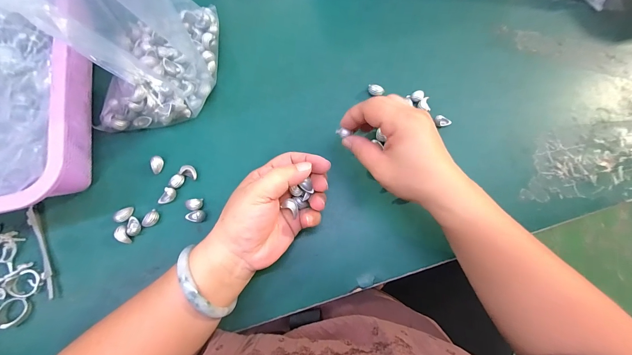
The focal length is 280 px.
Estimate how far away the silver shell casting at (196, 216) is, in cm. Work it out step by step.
Edge pixels: (185, 218), (206, 214)
Real size ~ 2.3 cm
Apparent size = sqrt((206 - 185)**2 + (218 - 214)**2) = 21 px
Depth = focal length * real size / apparent size = 280 * 2.3 / 21 = 30.7 cm
